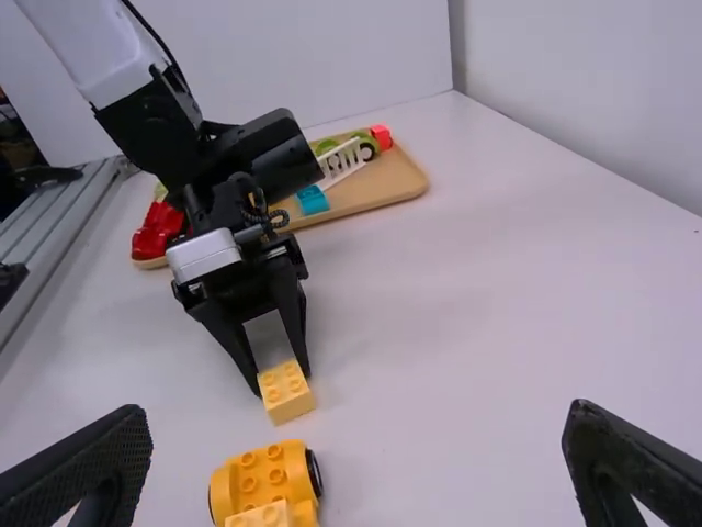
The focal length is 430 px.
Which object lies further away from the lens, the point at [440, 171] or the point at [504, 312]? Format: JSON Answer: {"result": "point at [440, 171]"}
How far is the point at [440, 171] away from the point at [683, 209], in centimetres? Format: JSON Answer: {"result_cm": 27.2}
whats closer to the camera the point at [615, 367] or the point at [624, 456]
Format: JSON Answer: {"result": "point at [624, 456]"}
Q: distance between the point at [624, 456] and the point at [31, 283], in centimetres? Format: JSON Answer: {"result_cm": 58.6}
